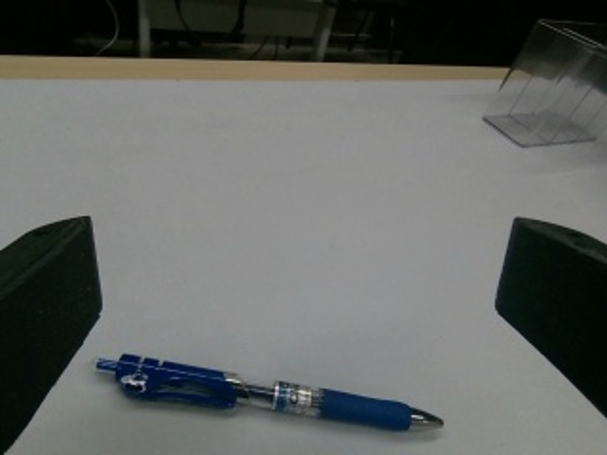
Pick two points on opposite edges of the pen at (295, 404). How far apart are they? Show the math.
Actual size ≈ 14.5 cm
Opposite edges: (99, 370), (432, 429)
Size in pixels = √((432 - 99)² + (429 - 370)²) = 338 px
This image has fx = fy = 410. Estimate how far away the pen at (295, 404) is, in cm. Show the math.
Distance from the camera = focal length · actual size / size in pixels = 410 · 14.5 / 338 = 17.6 cm
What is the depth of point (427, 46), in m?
1.451
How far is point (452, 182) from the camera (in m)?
0.340
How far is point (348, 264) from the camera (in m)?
0.249
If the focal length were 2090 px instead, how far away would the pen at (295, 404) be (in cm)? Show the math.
Distance from the camera = focal length · actual size / size in pixels = 2090 · 14.5 / 338 = 89.7 cm
